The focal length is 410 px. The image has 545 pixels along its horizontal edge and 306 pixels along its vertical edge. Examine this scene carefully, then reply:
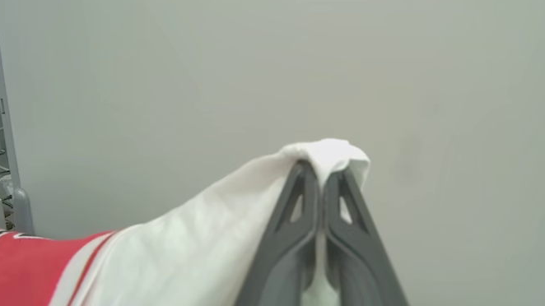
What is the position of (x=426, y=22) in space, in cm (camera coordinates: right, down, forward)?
(18.7, -16.0, 47.5)

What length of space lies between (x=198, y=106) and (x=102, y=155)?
0.855ft

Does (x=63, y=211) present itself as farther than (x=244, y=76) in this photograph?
Yes

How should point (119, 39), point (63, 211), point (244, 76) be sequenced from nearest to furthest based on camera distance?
point (244, 76)
point (119, 39)
point (63, 211)

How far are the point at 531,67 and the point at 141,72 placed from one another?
576 millimetres

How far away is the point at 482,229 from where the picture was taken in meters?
0.539

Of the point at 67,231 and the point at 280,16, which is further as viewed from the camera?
the point at 67,231

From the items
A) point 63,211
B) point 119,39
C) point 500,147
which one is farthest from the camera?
point 63,211

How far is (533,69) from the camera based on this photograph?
0.443 m

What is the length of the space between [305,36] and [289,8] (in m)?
0.044

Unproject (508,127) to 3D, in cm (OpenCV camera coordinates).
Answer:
(29.1, -3.1, 47.7)

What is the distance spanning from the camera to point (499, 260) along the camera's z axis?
544mm

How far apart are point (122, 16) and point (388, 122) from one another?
0.456 meters

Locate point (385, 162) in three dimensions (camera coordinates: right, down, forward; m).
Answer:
(0.160, 0.013, 0.562)

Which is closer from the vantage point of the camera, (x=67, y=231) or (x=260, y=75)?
(x=260, y=75)

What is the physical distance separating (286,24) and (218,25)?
0.355ft

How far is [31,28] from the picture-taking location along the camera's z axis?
761 mm

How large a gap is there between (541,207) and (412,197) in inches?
6.36

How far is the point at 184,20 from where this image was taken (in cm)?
61.9

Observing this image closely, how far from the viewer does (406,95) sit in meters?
0.516

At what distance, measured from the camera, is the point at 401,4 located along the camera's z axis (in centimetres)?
47.9

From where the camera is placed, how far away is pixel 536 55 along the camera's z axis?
43.6cm

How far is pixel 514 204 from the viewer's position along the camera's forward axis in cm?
50.7
